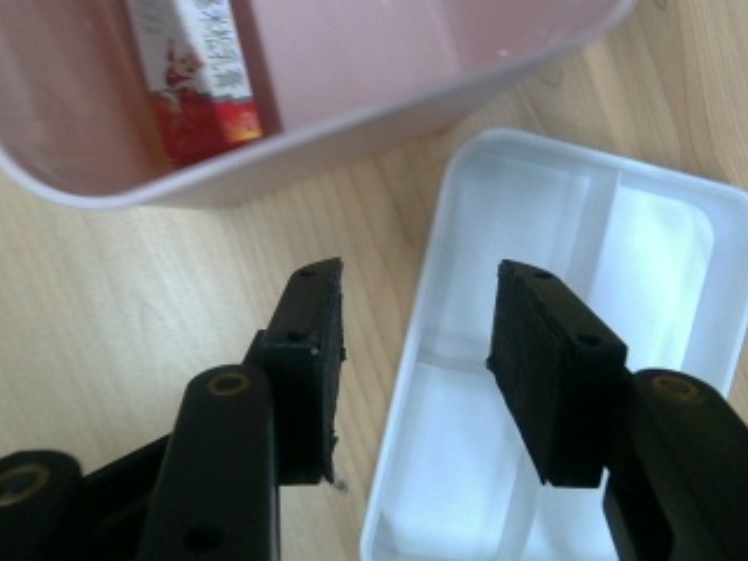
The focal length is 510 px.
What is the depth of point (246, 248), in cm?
24.0
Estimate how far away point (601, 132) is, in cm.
25.2
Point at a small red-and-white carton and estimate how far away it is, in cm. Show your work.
Position in the image: (192, 78)
Endpoints: (149, 85), (244, 61)
Size in pixels = sqrt((244 - 149)^2 + (85 - 61)^2) = 98 px
Physical size ≈ 4.2 cm
Distance = focal length * physical size / size in pixels = 510 * 4.2 / 98 = 21.9 cm
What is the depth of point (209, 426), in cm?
6.3
